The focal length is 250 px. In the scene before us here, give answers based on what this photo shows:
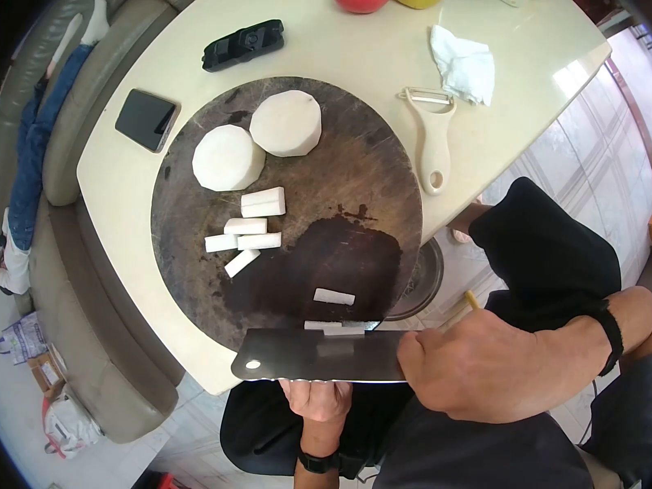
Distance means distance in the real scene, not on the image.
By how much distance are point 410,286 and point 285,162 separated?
1.986 ft

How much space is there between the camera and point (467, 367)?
0.116m

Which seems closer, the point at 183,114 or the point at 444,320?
the point at 183,114

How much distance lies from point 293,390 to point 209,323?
0.131m

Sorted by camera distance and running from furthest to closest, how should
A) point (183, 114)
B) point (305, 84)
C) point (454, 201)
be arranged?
point (183, 114), point (454, 201), point (305, 84)

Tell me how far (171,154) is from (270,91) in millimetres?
138

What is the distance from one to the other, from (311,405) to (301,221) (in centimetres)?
17.5

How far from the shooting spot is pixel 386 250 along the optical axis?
0.736 ft

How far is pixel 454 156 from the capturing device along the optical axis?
23.7cm

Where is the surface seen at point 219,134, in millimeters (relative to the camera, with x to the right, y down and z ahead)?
(-96, -99, 196)

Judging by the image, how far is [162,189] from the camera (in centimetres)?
25.3

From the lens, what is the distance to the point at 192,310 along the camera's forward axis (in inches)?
10.52

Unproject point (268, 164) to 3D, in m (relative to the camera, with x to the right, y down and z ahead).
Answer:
(-0.057, -0.078, 0.231)

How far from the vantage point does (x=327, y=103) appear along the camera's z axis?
21.2 cm

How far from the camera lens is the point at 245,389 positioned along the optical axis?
0.371m

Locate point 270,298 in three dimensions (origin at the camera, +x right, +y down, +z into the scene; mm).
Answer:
(-58, 56, 252)

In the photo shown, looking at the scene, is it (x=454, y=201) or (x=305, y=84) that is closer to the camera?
(x=305, y=84)

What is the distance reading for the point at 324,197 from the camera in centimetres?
22.9

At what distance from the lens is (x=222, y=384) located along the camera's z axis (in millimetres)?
328

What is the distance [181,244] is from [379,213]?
8.66 inches

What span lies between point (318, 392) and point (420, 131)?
0.924ft

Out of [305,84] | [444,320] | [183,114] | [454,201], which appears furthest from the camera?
[444,320]
